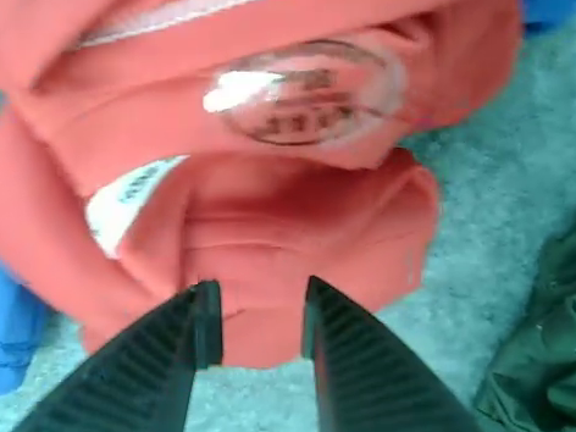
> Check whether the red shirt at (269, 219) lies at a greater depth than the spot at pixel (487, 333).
No.
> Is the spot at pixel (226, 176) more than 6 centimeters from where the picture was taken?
Yes.
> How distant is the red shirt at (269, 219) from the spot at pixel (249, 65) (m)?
0.046 meters.
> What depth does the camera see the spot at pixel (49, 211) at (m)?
0.119 meters.
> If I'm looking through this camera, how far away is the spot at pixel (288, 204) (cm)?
14.0 centimeters.
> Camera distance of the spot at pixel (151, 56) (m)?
0.100 meters.
